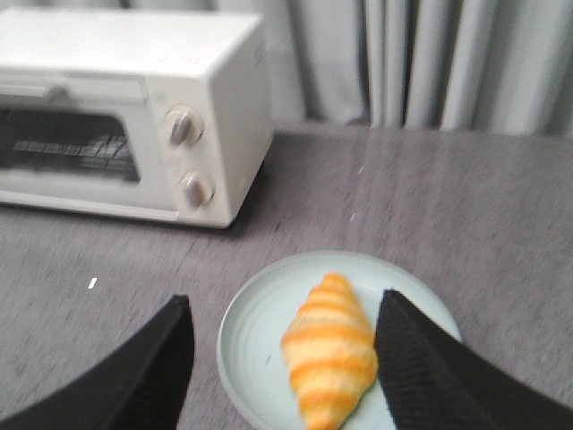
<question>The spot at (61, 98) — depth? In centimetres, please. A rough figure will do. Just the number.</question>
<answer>43</answer>
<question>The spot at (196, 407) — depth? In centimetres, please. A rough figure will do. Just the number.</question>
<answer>34</answer>
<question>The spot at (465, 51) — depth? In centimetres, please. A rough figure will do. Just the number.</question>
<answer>64</answer>
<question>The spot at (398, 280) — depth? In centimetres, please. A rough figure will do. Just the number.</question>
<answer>42</answer>
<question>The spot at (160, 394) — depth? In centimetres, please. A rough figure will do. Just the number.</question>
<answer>9</answer>
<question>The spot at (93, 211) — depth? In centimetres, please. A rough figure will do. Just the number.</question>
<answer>51</answer>
